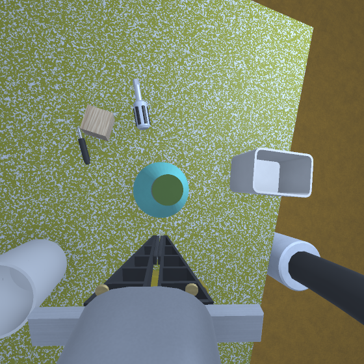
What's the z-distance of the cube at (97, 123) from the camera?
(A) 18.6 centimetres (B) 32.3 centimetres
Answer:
B
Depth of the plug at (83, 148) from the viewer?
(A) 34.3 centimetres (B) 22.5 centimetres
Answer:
A
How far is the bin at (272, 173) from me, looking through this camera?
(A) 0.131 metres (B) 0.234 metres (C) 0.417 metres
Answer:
C
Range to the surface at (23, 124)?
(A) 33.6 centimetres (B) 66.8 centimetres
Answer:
A
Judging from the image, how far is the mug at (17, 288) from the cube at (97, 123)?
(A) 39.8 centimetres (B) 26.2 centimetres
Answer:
B
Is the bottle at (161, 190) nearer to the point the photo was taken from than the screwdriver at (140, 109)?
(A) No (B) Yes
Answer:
B
